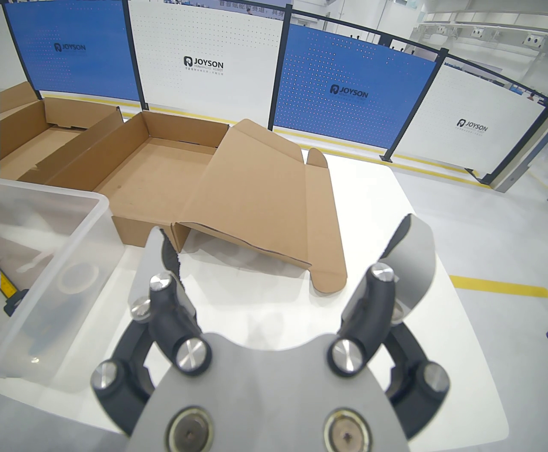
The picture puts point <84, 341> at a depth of 214 mm.
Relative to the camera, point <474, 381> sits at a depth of 245 mm.
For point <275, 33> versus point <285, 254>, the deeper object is point <275, 33>.
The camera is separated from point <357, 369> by 53 mm.
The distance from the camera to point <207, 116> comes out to 2358 mm.
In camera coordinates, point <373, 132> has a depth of 2286 mm.
